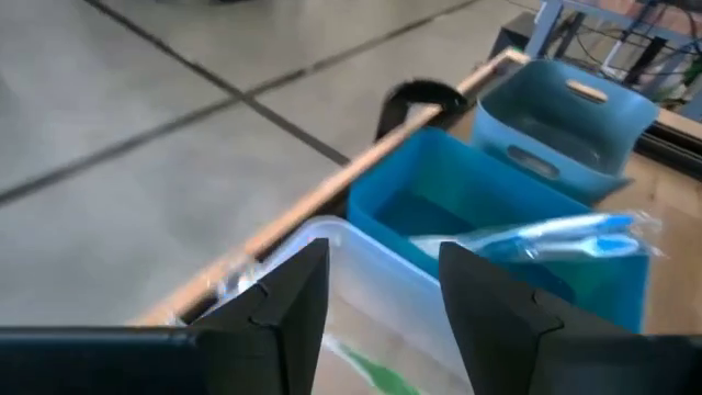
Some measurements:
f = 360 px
Q1. Is the point at column 495, row 267 or the point at column 31, row 94 the nearer one? Use a full sentence.
A1. Of the point at column 495, row 267 and the point at column 31, row 94, the lower depth value goes to the point at column 495, row 267.

Q2. How far into the scene is the point at column 353, row 72, counting from the camera? Give it in inches. A rough figure will do. Use a full sentence.
A2. The image puts the point at column 353, row 72 at a depth of 94 inches.

Q3. Compared with the point at column 310, row 368, is the point at column 331, row 306 farther from the camera? Reply YES or NO.
A3. YES.

Q4. what is distance of the point at column 313, row 128 to the camera
Give it in inches. A rough figure will do. Use a full sentence.
A4. The scene depth at the point at column 313, row 128 is 74 inches.

Q5. I need the actual distance from the point at column 495, row 267 to the point at column 553, row 312, not the on-screen one. Give it in inches. A rough figure will do. Use a full sentence.
A5. In the real scene, the point at column 495, row 267 and the point at column 553, row 312 are separated by 1 inch, point to point.

Q6. How much is the distance from the point at column 313, row 128 to the point at column 31, row 94? Give it in inches. A rough figure will do. Use a full sentence.
A6. The real-world distance between the point at column 313, row 128 and the point at column 31, row 94 is approximately 56 inches.

Q7. How far apart, point to point, are the point at column 331, row 306 and the point at column 310, row 368? Give it in inches. A rough figure will do. Use a full sentence.
A7. The point at column 310, row 368 lies at a distance from the point at column 331, row 306 of about 7 inches.

